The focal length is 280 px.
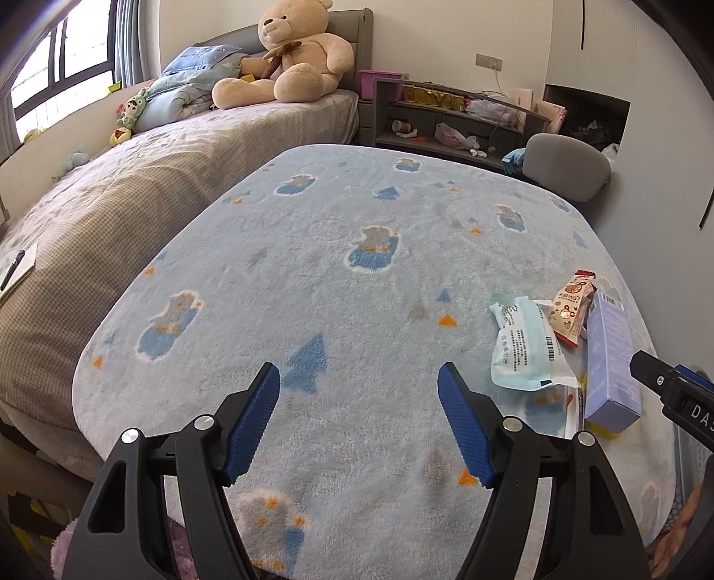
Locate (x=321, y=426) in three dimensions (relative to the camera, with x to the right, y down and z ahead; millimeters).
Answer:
(-25, 80, 168)

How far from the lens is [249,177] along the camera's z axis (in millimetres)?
439

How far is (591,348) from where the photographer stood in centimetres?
19.2

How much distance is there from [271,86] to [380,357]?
132.2 centimetres

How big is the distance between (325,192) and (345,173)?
84 mm

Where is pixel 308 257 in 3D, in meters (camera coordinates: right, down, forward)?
(-0.053, -0.050, 0.283)

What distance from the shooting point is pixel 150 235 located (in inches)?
14.94

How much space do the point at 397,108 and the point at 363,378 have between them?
154.4cm

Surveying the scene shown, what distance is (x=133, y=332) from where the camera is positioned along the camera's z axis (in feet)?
0.678

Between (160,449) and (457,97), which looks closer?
(160,449)

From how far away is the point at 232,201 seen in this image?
1.224 ft

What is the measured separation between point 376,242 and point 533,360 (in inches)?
8.07

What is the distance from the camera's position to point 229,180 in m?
0.558

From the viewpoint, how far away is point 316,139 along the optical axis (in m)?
0.928

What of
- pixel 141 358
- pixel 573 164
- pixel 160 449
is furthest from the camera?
pixel 573 164

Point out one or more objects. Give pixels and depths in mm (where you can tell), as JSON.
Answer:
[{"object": "bed", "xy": [112, 188]}, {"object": "wrapper", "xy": [527, 344], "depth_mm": 180}, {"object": "teddy bear", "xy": [290, 54]}]

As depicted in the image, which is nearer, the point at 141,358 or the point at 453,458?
the point at 453,458

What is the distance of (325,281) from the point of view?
259 mm
